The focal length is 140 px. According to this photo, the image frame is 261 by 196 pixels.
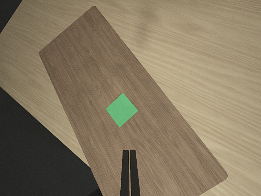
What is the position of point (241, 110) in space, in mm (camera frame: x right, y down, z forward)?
(242, 27, 312)

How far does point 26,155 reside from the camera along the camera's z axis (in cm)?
139.1

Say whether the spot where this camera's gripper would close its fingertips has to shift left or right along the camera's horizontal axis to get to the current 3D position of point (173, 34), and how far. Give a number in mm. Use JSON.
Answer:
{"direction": "right", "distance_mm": 120}

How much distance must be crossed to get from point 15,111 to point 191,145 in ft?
6.120

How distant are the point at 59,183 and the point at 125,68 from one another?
4.245 ft

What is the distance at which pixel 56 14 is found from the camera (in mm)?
557

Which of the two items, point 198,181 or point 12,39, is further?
point 12,39

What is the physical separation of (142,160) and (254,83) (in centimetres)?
30.5

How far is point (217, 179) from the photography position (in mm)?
296

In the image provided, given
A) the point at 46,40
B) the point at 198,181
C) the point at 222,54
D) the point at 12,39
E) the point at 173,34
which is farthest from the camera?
the point at 12,39

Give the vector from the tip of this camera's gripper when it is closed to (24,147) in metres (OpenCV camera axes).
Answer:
(-1.051, 0.429, 1.276)

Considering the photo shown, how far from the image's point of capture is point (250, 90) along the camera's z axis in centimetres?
31.6

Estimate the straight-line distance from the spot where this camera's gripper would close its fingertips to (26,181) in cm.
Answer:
167.9

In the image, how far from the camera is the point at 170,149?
0.334 meters

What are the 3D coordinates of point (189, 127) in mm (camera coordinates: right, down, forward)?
(137, 69, 333)

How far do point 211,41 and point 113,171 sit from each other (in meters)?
0.412

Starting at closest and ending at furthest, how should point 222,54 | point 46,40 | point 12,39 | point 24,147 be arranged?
point 222,54, point 46,40, point 12,39, point 24,147

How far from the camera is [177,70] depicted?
14.65 inches

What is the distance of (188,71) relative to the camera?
1.191 feet

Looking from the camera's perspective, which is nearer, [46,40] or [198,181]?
[198,181]

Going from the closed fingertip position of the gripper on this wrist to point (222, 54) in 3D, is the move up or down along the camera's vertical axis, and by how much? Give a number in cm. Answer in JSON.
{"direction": "up", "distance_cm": 16.4}

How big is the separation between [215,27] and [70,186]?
1431 millimetres

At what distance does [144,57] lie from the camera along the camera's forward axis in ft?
1.336

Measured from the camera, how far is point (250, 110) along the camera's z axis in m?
0.307

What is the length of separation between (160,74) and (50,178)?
141.1 centimetres

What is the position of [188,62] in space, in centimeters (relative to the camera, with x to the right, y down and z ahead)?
(15.0, -9.2, 36.8)

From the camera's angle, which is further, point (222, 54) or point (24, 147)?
point (24, 147)
